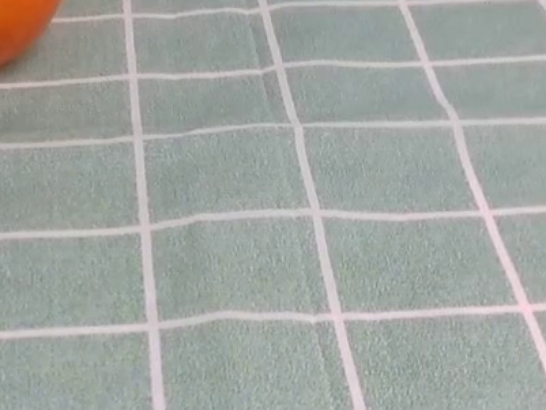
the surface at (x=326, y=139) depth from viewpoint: 0.396 m
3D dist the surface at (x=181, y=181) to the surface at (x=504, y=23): 0.143 m
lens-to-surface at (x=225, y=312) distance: 0.332 m
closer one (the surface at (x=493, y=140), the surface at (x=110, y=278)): the surface at (x=110, y=278)
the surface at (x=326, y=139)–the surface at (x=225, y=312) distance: 0.086 m
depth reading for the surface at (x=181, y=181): 0.377 m
